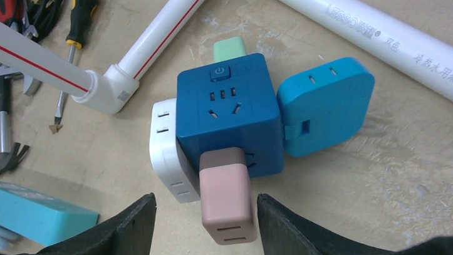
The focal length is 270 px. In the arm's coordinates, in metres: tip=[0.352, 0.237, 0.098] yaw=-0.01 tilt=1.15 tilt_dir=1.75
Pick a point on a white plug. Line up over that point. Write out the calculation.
White plug: pixel (172, 167)
Where the gripper would land: (206, 202)
Offset right in the picture ≈ -0.018 m
Offset up in the picture ≈ 0.020 m
Picture right, in the arm's axes = (cos(yaw), sin(yaw)) = (cos(-0.01), sin(-0.01)) = (1.000, -0.010)
Picture up, in the arm's axes = (-sin(yaw), cos(yaw)) = (0.010, 1.000)
Move = offset right · picture right + offset up · picture up = -0.018 · (1.000, -0.010) + 0.020 · (0.010, 1.000) = (-0.018, 0.020) m
Target = tip + move = (0.352, 0.237) + (-0.018, 0.020) = (0.334, 0.257) m
Length of the move = √((-0.018)² + 0.020²) = 0.027 m
Already lined up (within 0.02 m)? 0.027 ≥ 0.02, so no
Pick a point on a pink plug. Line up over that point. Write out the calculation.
Pink plug: pixel (227, 216)
Where the gripper would land: (206, 202)
Offset right in the picture ≈ 0.014 m
Offset up in the picture ≈ -0.008 m
Picture right, in the arm's axes = (cos(yaw), sin(yaw)) = (cos(-0.01), sin(-0.01)) = (1.000, -0.010)
Picture up, in the arm's axes = (-sin(yaw), cos(yaw)) = (0.010, 1.000)
Move = offset right · picture right + offset up · picture up = 0.014 · (1.000, -0.010) + (-0.008) · (0.010, 1.000) = (0.014, -0.008) m
Target = tip + move = (0.352, 0.237) + (0.014, -0.008) = (0.366, 0.229) m
Length of the move = √(0.014² + (-0.008)²) = 0.016 m
Already lined up (within 0.02 m)? 0.016 < 0.02, so yes
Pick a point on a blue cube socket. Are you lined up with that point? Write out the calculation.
Blue cube socket: pixel (227, 113)
Where the gripper would land: (206, 202)
Offset right in the picture ≈ 0.016 m
Offset up in the picture ≈ 0.048 m
Picture right, in the arm's axes = (cos(yaw), sin(yaw)) = (cos(-0.01), sin(-0.01)) = (1.000, -0.010)
Picture up, in the arm's axes = (-sin(yaw), cos(yaw)) = (0.010, 1.000)
Move = offset right · picture right + offset up · picture up = 0.016 · (1.000, -0.010) + 0.048 · (0.010, 1.000) = (0.016, 0.048) m
Target = tip + move = (0.352, 0.237) + (0.016, 0.048) = (0.368, 0.285) m
Length of the move = √(0.016² + 0.048²) = 0.051 m
Lined up (within 0.02 m)? 0.051 ≥ 0.02, so no
